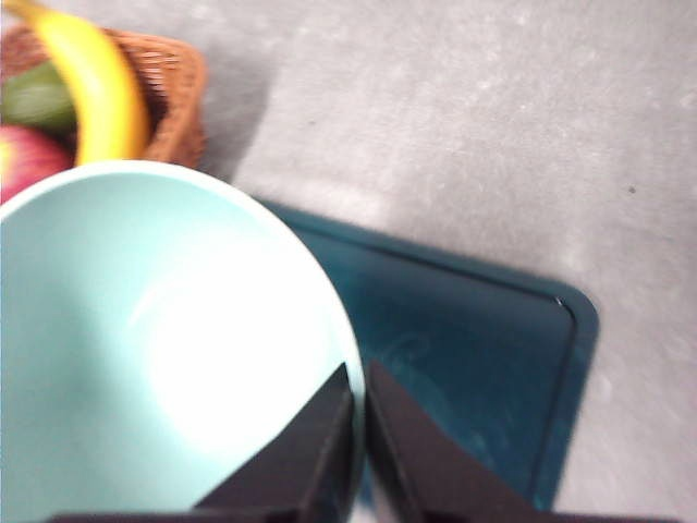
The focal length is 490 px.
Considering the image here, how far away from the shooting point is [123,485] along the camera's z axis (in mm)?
157

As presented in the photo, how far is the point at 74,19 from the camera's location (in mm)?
333

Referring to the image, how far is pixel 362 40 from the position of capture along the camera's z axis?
15.36 inches

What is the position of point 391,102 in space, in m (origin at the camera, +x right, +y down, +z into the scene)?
(0.026, -0.117, 0.367)

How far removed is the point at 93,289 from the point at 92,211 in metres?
0.033

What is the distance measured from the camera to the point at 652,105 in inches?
12.84

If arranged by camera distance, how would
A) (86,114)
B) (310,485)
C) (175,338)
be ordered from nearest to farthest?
1. (310,485)
2. (175,338)
3. (86,114)

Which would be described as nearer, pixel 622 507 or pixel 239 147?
pixel 622 507

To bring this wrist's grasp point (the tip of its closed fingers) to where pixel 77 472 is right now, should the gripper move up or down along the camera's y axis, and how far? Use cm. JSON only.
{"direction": "down", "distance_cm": 3.7}

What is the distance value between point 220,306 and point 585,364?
0.699 ft

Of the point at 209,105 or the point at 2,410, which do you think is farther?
the point at 209,105

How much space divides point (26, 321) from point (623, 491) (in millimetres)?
286

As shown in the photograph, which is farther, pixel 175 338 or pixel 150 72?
pixel 150 72

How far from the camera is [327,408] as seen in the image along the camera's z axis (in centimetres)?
9.6

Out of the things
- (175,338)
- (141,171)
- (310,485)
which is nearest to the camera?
(310,485)

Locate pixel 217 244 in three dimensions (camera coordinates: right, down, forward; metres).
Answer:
(-0.045, -0.005, 0.157)

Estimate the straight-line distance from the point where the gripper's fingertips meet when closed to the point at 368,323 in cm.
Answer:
19.2

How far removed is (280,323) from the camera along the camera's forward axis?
164mm

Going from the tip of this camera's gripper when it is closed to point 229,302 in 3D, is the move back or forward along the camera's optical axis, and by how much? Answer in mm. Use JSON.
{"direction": "forward", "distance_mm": 44}

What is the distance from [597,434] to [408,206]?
0.581ft

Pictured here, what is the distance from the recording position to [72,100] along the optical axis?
13.83 inches

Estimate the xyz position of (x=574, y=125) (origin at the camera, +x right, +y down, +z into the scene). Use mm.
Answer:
(146, -91, 332)

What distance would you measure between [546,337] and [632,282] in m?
0.061

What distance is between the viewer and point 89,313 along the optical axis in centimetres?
16.2

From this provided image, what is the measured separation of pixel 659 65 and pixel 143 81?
14.25 inches

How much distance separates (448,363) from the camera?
11.67 inches

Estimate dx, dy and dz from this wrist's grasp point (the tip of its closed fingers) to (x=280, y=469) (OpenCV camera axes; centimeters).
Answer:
(-1.3, 0.3, -4.7)
